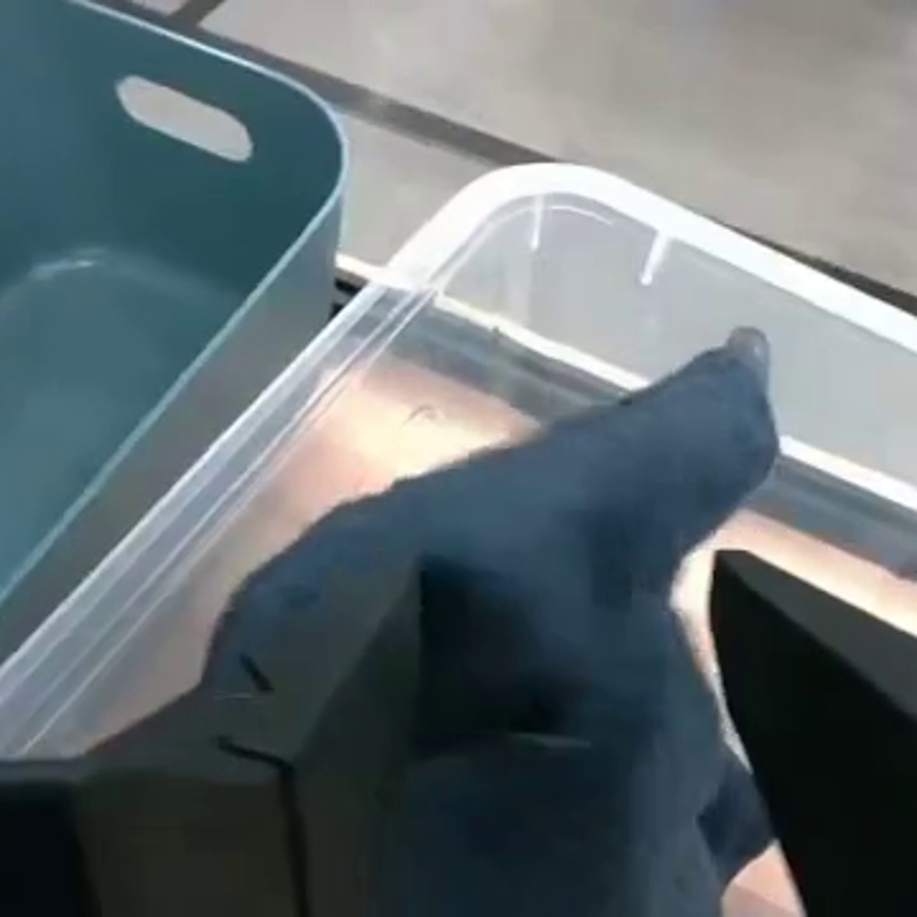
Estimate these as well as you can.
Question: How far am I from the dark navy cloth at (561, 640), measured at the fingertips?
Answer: The dark navy cloth at (561, 640) is 1.2 centimeters away.

